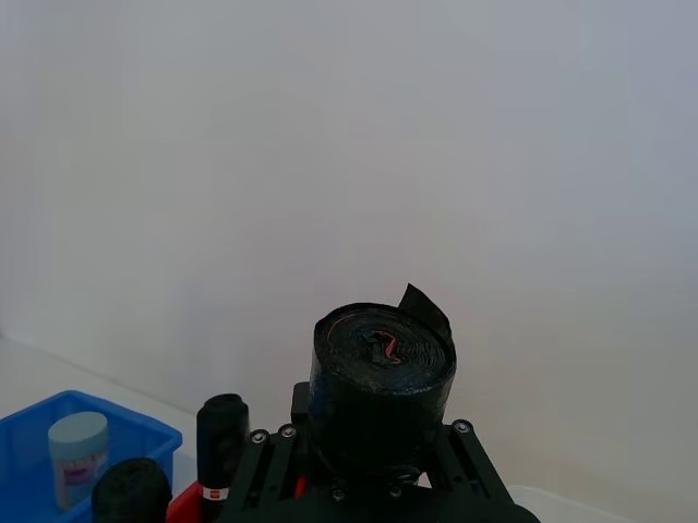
farther item, the surface at 166,281 vs the surface at 635,429 = the surface at 166,281
nearer item, the surface at 147,313 vs the surface at 405,71 = the surface at 405,71
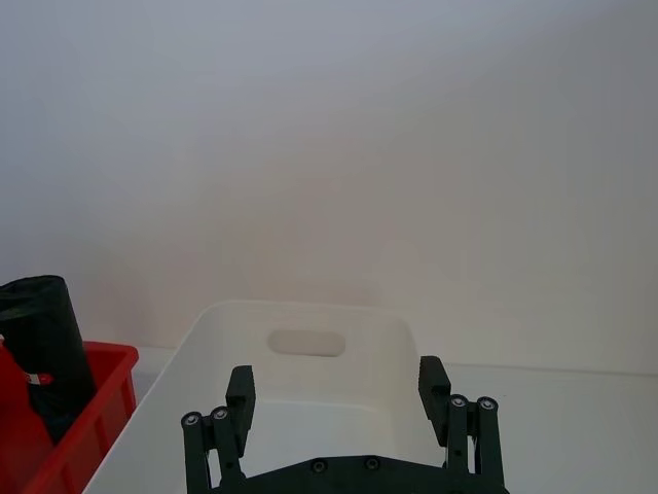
nearer item, the surface at 41,23 vs the surface at 327,474 = the surface at 327,474
